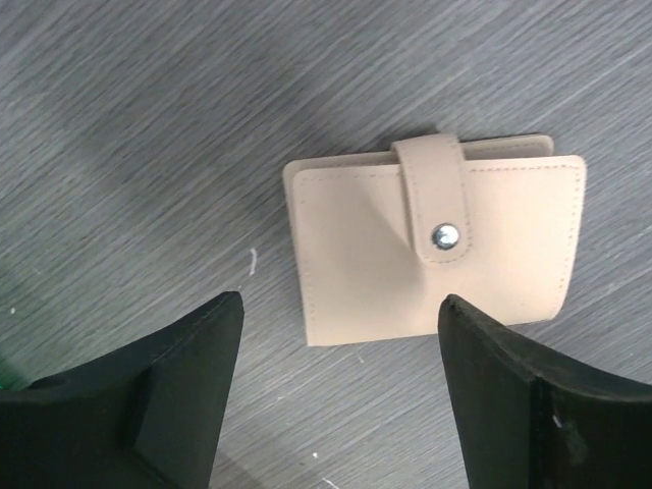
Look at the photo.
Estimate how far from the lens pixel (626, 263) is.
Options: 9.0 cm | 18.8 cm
18.8 cm
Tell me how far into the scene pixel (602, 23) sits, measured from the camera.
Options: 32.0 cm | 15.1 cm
15.1 cm
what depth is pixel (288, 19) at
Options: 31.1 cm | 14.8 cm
14.8 cm
